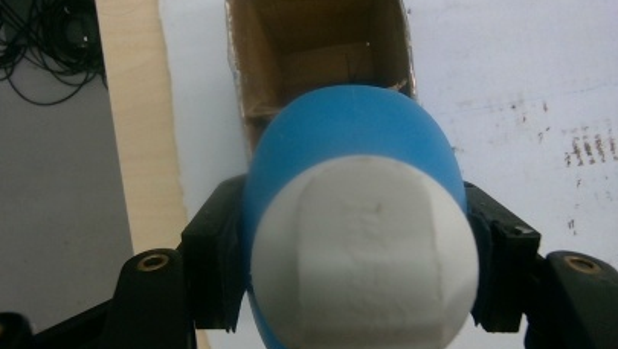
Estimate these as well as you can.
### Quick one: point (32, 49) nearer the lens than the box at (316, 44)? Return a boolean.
False

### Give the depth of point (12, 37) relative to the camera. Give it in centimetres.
112.9 centimetres

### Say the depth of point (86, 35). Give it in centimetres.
106.9 centimetres

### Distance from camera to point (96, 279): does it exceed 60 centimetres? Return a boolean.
True

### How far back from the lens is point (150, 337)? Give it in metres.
0.053 metres

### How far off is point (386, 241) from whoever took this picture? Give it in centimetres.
6.1 centimetres

